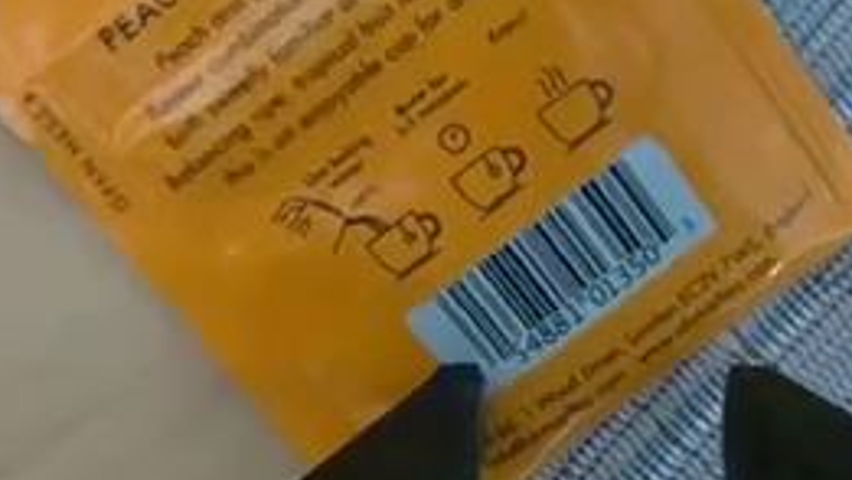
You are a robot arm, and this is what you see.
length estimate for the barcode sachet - 3.1 centimeters
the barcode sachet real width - 1.2 centimeters
